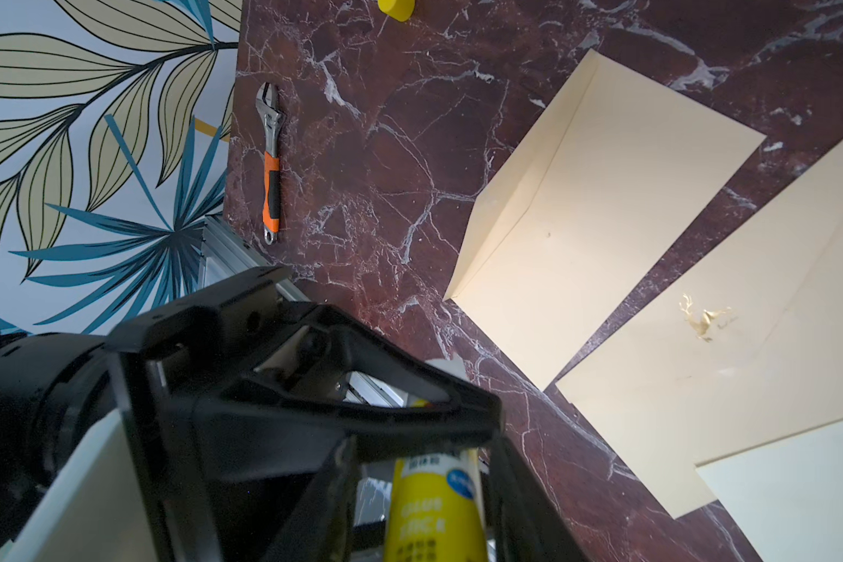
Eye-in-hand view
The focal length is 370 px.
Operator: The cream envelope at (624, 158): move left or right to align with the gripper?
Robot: left
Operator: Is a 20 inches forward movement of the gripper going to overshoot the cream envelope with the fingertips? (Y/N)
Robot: Y.
